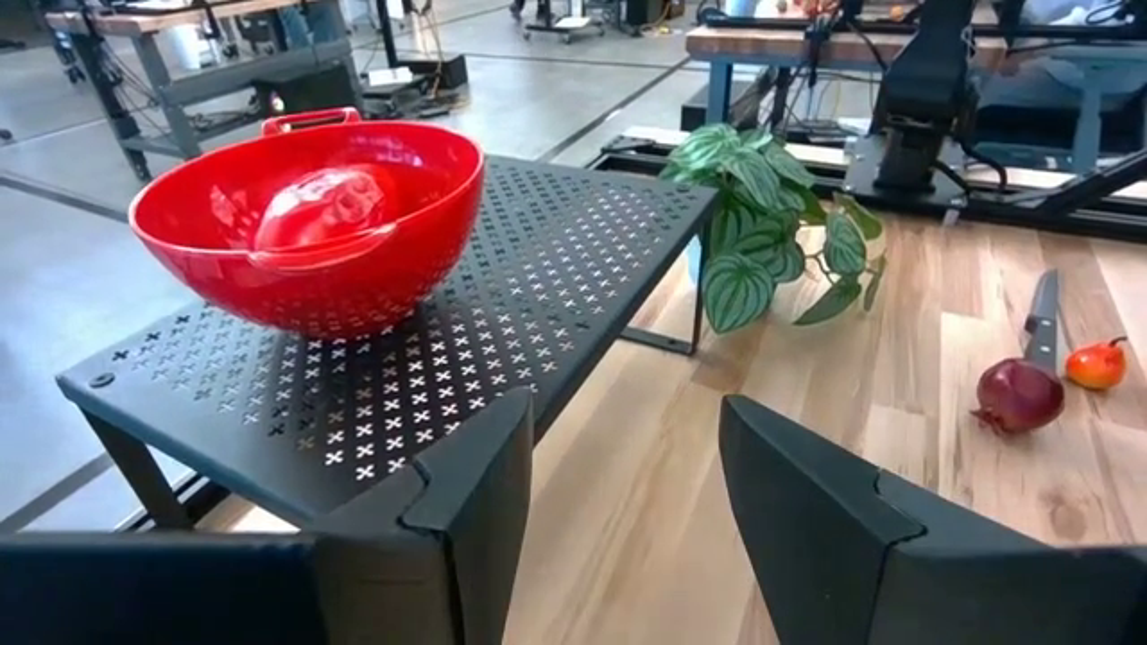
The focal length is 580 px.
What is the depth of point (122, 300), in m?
2.285
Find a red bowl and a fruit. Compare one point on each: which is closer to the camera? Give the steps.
Red bowl: pixel (309, 224), depth ≈ 23.3 cm
Fruit: pixel (1097, 361), depth ≈ 41.1 cm
Compare the depths: 23.3 < 41.1
Closer: red bowl
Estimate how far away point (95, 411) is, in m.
0.265
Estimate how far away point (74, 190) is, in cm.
329.4
